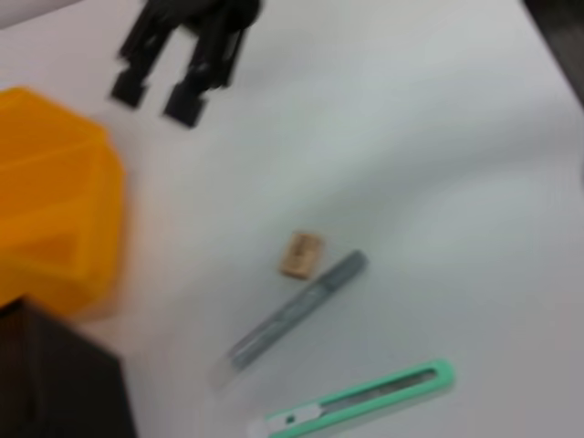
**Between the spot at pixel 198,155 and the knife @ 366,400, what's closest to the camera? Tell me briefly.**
The knife @ 366,400 is nearer the lens.

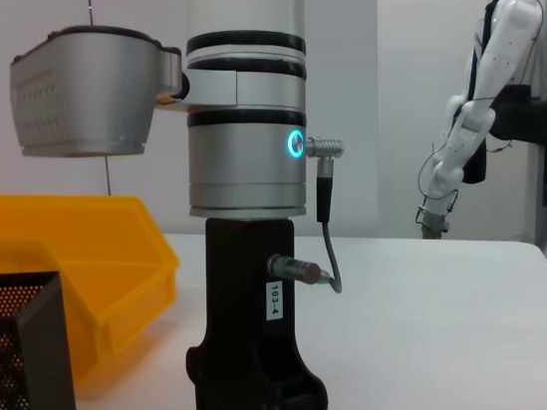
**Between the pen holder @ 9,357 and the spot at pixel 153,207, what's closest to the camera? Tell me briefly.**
The pen holder @ 9,357 is nearer the lens.

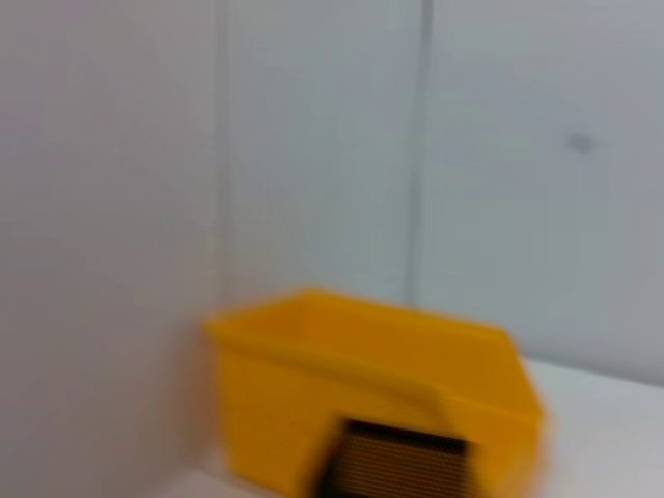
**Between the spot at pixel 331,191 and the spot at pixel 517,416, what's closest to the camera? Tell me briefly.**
The spot at pixel 517,416 is nearer the lens.

